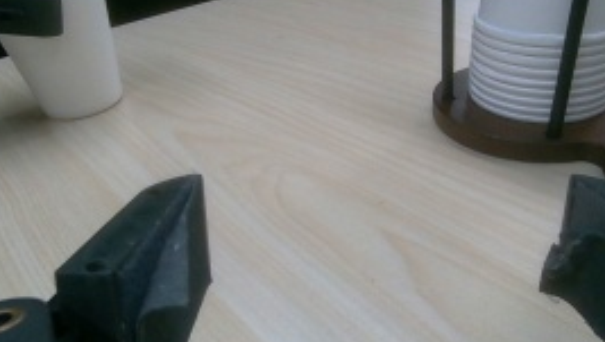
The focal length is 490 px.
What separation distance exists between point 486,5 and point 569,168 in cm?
9.0

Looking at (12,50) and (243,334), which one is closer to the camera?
(243,334)

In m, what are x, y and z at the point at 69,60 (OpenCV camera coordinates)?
(-0.146, -0.070, 0.320)

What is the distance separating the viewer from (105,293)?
6.4 centimetres

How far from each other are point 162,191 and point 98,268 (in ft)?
0.081

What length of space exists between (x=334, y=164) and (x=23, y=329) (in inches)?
7.94

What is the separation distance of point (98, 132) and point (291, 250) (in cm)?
18.0

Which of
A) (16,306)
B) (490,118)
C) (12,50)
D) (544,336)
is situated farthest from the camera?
(12,50)

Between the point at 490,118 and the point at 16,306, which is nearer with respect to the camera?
the point at 16,306

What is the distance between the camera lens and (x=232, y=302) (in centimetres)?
18.5

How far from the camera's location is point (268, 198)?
9.33 inches

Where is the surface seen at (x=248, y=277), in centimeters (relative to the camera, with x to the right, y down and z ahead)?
(-2.1, 4.2, 19.4)

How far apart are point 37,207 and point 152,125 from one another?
0.087 metres

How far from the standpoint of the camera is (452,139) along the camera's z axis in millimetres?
260

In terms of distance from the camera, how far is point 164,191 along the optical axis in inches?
3.53

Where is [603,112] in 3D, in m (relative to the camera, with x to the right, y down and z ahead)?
(0.153, -0.030, 0.239)

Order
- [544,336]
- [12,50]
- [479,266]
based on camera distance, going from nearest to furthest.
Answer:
[544,336]
[479,266]
[12,50]

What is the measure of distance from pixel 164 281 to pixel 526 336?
0.127 meters

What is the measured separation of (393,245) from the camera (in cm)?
19.8

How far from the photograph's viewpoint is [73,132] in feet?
1.068

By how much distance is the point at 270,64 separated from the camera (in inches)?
15.29

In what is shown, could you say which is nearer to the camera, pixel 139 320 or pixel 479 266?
pixel 139 320

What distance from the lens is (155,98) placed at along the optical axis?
35.7cm
